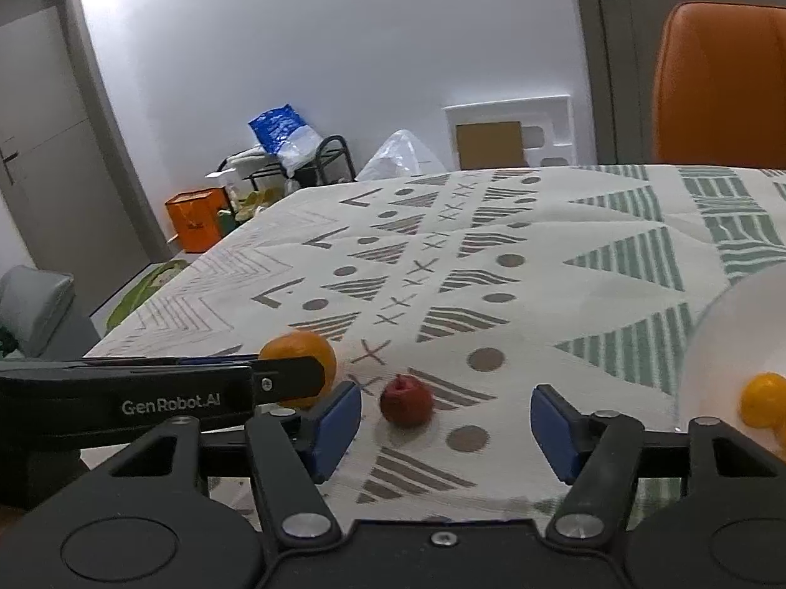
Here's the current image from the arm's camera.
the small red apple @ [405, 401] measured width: 0.025 meters
